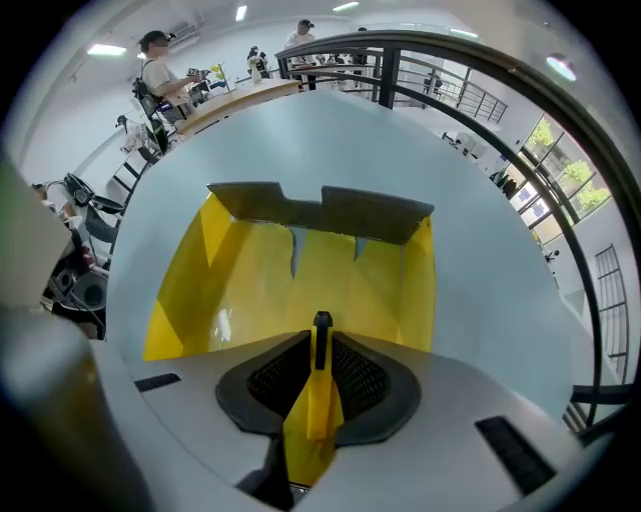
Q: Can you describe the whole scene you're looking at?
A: My gripper is over a pale, smooth tabletop, with an open yellow container that has a dark far edge lying in front of it. Beyond the table there is a black railing, and a few people are in a bright, white-walled room. Windows on the right show green foliage outside.
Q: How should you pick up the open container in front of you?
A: Grip one thin wall and lift gently, keeping it level.
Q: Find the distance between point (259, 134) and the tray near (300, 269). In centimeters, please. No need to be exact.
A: Close to 32 centimetres.
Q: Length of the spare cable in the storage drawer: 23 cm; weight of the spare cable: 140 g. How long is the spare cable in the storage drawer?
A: 23 cm
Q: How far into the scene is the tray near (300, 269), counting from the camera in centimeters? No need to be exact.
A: Its depth is about 13 centimetres.
